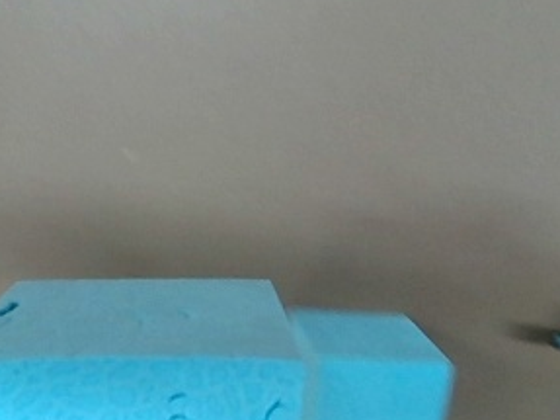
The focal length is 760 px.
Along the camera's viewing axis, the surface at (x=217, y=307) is 0.148 m out.
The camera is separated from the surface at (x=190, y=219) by 0.347 m.
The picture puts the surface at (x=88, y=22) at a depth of 0.321 m.
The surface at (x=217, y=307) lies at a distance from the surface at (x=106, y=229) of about 0.204 m.
